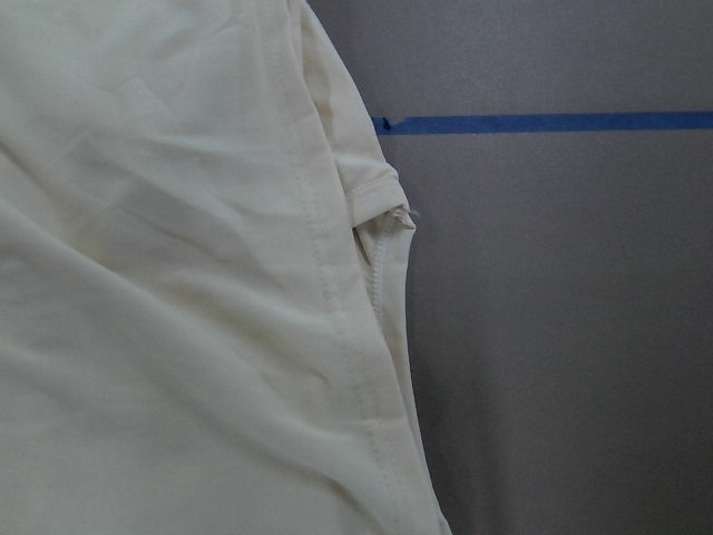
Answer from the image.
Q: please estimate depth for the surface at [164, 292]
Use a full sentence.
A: Measured from the camera, the surface at [164, 292] is 24.7 cm away.
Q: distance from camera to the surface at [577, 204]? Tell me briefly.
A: The depth of the surface at [577, 204] is 26.0 cm.
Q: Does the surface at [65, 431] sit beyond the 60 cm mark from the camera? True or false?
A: False.
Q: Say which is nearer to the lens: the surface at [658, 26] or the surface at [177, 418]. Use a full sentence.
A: Between the surface at [658, 26] and the surface at [177, 418], the lens is nearest to the surface at [177, 418].
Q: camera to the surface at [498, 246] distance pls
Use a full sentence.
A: The distance from the camera to the surface at [498, 246] is 25.5 cm.
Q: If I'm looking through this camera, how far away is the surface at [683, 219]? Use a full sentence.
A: The surface at [683, 219] has a depth from the camera of 25.8 cm.
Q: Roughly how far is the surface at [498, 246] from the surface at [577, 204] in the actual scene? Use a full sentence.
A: A straight line from the surface at [498, 246] to the surface at [577, 204] would be 4.7 cm long.
